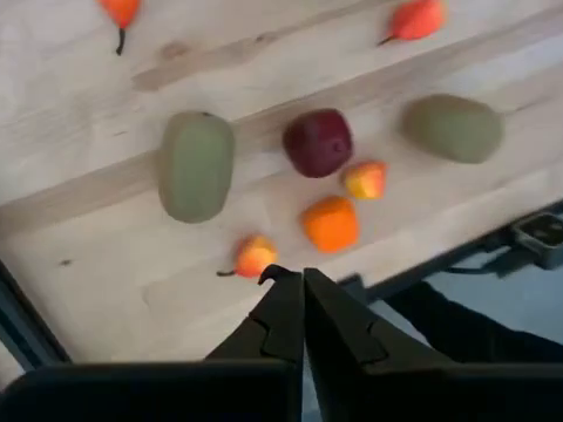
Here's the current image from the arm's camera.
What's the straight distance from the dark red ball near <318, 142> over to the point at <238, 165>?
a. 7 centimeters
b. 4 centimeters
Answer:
a
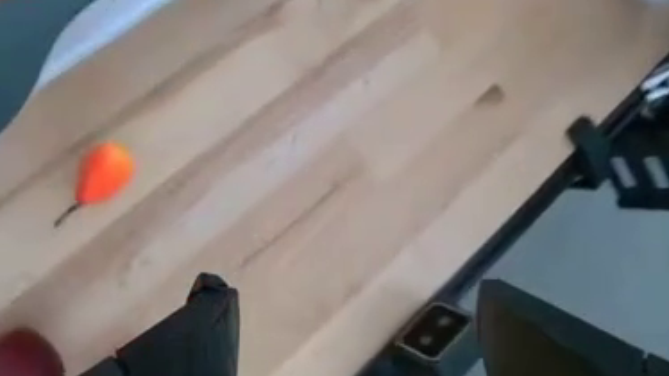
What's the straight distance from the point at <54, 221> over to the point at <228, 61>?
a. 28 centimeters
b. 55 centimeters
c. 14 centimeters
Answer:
c
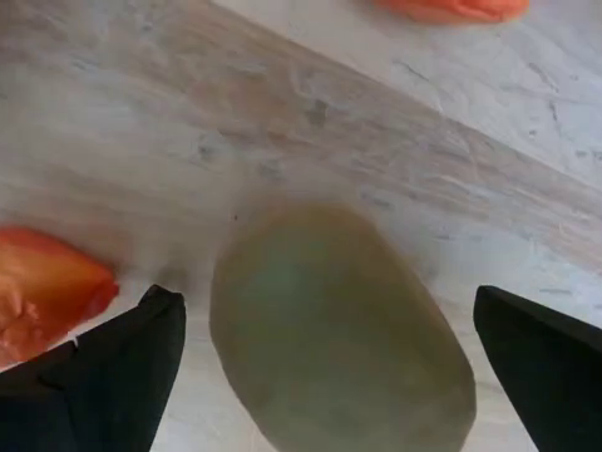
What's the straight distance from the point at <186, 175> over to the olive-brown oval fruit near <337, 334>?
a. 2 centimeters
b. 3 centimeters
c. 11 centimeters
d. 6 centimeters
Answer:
d
